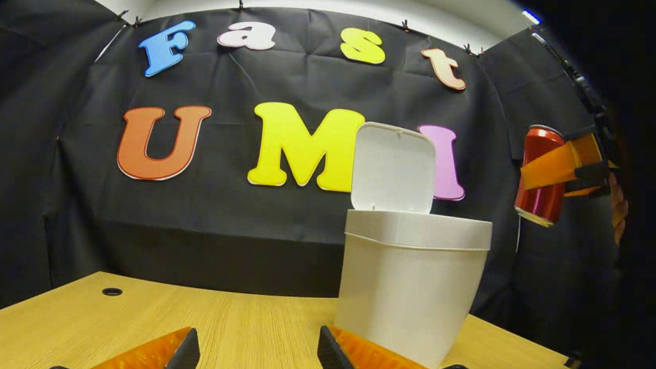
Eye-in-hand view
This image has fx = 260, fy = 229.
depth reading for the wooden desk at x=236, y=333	34.3 cm.
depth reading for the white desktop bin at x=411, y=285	27.0 cm.
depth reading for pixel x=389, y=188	45.2 cm.
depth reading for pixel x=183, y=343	8.9 cm.
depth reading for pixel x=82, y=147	48.1 cm.
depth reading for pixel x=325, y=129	74.4 cm.
